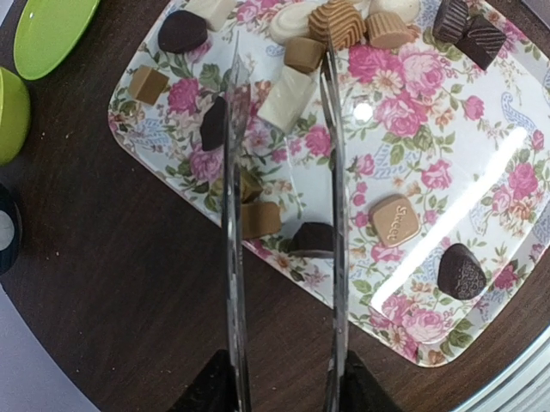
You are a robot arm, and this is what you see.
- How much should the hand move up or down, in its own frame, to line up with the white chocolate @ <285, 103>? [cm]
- Move the gripper 8.0 cm up.
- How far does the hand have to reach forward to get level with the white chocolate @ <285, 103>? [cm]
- Approx. 9.8 cm.
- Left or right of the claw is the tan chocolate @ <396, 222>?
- Confirmed: right.
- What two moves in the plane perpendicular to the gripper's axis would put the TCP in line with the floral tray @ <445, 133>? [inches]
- Go 3.7 in to the right and 2.7 in up.
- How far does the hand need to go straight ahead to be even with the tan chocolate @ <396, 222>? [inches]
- 2.9 in in the pointing direction.
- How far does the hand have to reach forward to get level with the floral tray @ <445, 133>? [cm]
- The floral tray @ <445, 133> is 9.2 cm ahead.
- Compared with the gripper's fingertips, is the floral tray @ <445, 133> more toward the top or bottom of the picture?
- The floral tray @ <445, 133> is nearer the top of the picture than the gripper's fingertips.
